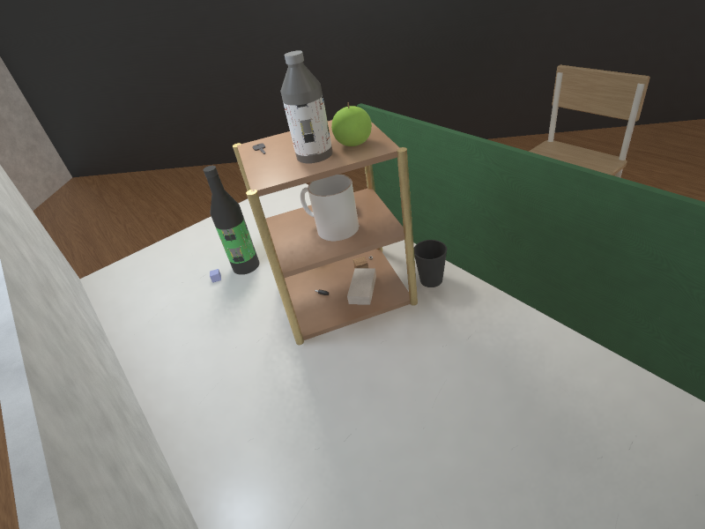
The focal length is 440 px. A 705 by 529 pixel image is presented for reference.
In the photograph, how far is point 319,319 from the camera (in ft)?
3.35

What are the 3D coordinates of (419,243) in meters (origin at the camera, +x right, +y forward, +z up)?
(0.160, 1.056, 0.049)

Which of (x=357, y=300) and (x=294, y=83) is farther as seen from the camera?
(x=357, y=300)

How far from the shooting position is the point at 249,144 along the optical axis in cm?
92.1

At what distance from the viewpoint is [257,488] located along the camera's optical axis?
2.461ft

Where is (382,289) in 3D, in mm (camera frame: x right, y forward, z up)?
(71, 1070, -60)

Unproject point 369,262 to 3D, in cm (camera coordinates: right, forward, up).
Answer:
(4.5, 115.8, 0.6)

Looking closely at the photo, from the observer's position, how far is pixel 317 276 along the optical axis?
3.753 ft

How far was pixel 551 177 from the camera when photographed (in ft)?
3.85

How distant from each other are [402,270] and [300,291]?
262mm

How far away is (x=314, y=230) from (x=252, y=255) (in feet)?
0.97

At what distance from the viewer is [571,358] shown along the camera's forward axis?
0.86m

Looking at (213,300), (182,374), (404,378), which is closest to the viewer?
(404,378)

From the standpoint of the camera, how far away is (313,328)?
1003mm

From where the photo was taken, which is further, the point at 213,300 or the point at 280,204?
the point at 280,204

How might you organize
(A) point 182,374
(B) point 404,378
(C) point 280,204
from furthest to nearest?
(C) point 280,204, (A) point 182,374, (B) point 404,378

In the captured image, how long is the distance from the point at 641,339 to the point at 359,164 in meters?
0.95

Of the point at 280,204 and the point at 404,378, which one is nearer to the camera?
the point at 404,378

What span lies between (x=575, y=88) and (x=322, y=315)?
6.260 ft

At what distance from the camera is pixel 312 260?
35.06 inches

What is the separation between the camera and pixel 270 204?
58.69 inches

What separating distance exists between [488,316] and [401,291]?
20.6 centimetres

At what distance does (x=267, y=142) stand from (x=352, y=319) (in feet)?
1.39
